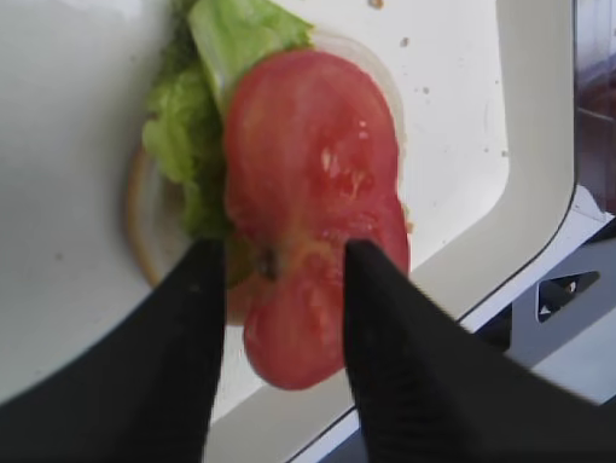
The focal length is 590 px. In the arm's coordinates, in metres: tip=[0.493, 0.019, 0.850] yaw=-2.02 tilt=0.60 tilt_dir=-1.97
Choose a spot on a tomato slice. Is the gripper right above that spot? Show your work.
Tomato slice: pixel (311, 189)
Going straight down, the gripper lands at: (245, 251)
Offset right in the image: about 0.012 m
Offset up in the image: about 0.015 m
Image right, in the arm's axes = (cos(yaw), sin(yaw)) = (cos(-2.02), sin(-2.02)) = (-0.434, -0.901)
Image up, in the arm's axes = (-sin(yaw), cos(yaw)) = (0.901, -0.434)
Move = offset right * image right + offset up * image up = 0.012 * (-0.434, -0.901) + 0.015 * (0.901, -0.434) = (0.008, -0.017) m
New position = tip + move = (0.493, 0.019) + (0.008, -0.017) = (0.501, 0.002) m
Length of the move = sqrt(0.008^2 + (-0.017)^2) = 0.019 m
Lined up (within 0.02 m)? 0.019 < 0.02, so yes
